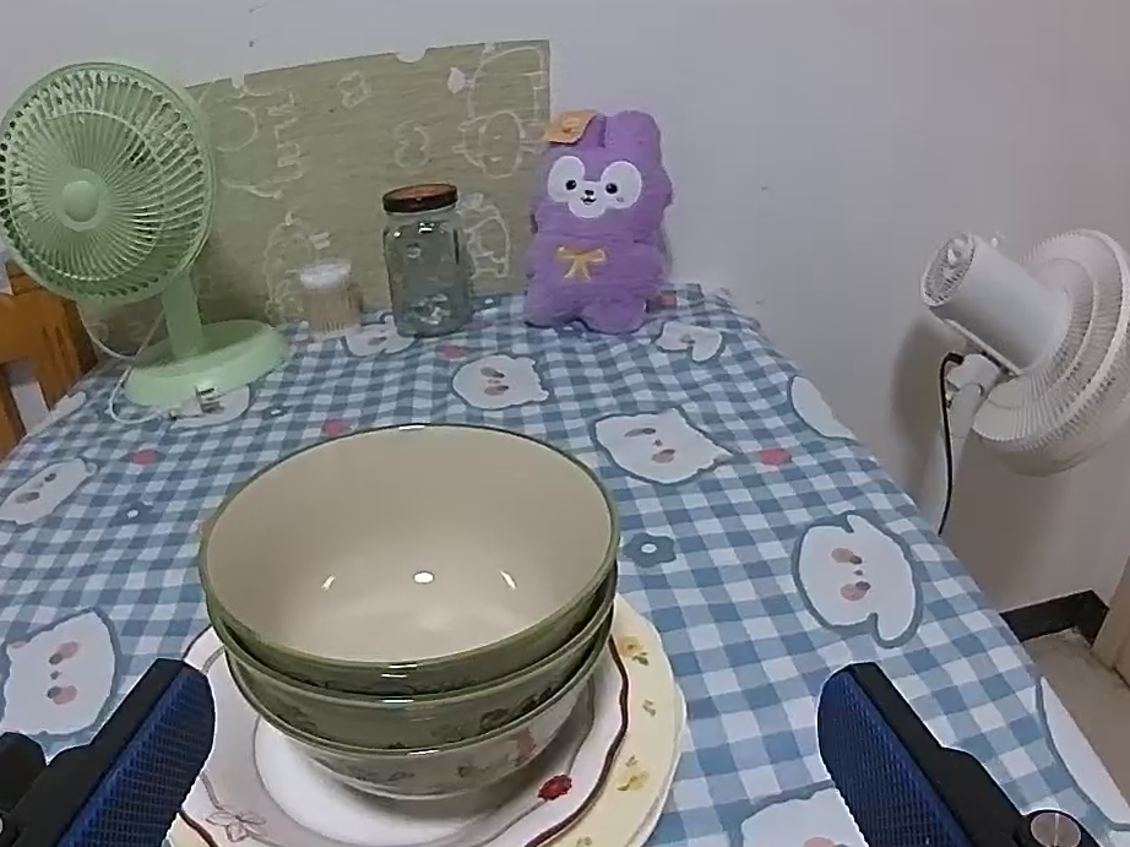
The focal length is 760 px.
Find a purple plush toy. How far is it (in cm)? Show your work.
Pixel: (604, 186)
Edges: (533, 215), (660, 225)
Span in the image = sqrt((660 - 533)^2 + (225 - 215)^2) = 127 px
Actual span: about 12.1 cm
Depth = focal length * actual span / span in the image = 760 * 12.1 / 127 = 72.4 cm
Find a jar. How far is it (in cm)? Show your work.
Pixel: (420, 213)
Edges: (386, 265), (462, 254)
Span in the image = sqrt((462 - 386)^2 + (265 - 254)^2) = 77 px
Actual span: about 7.1 cm
Depth = focal length * actual span / span in the image = 760 * 7.1 / 77 = 70.1 cm
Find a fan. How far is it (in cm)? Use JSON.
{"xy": [101, 164], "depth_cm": 49.4}
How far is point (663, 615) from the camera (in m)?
0.366
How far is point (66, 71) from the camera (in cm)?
46.2
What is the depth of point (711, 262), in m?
0.805
